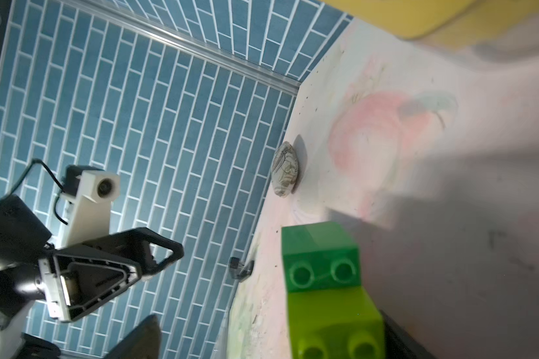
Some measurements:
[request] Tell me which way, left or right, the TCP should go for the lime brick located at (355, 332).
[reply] Should be right.
